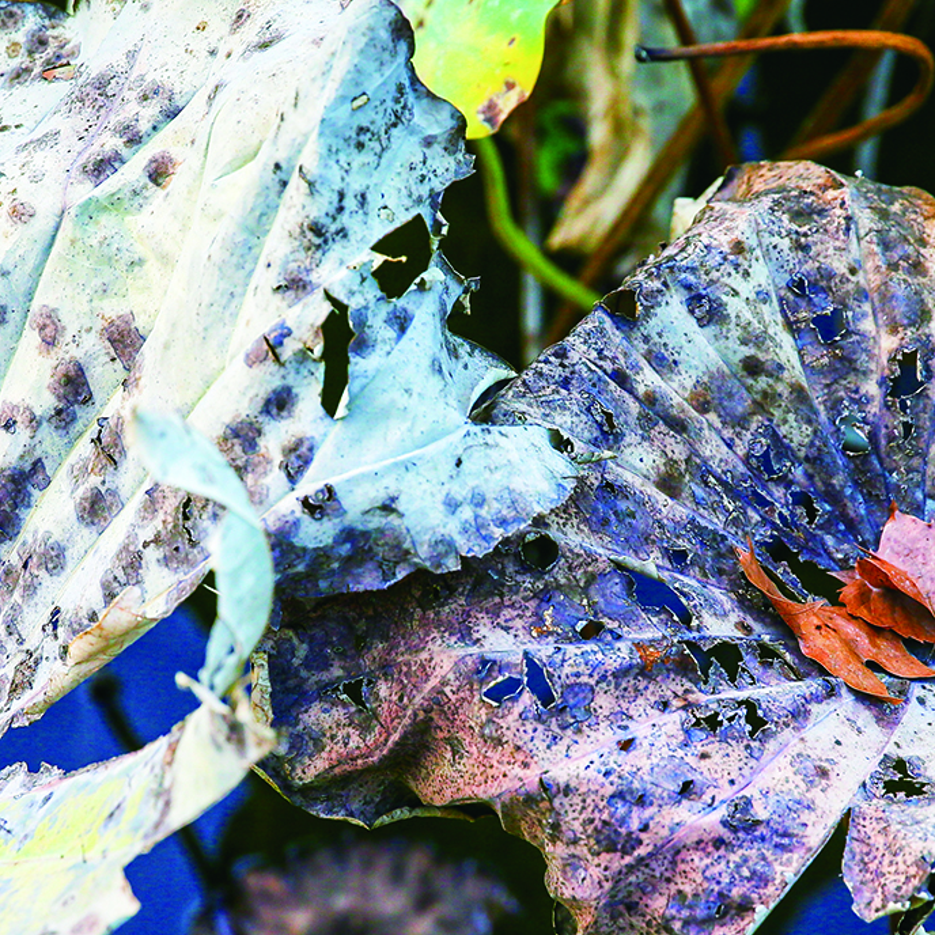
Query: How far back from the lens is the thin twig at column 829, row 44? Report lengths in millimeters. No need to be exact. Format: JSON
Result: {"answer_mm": 586}
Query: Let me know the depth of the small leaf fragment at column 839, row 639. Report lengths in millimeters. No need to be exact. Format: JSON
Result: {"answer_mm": 471}
